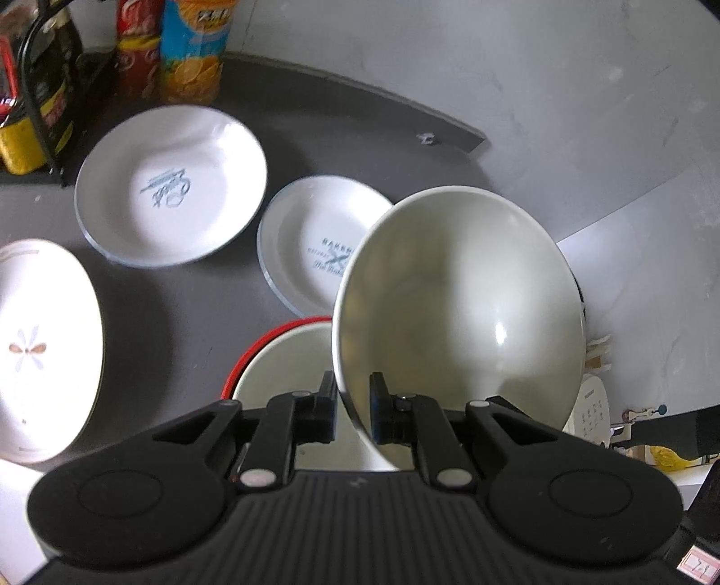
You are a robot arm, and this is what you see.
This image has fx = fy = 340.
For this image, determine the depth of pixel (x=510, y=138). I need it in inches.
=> 19.7 inches.
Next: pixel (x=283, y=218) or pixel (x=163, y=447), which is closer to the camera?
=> Pixel (x=163, y=447).
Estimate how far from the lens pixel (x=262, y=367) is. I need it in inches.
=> 7.9 inches.
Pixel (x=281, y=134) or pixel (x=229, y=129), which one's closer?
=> Pixel (x=229, y=129).
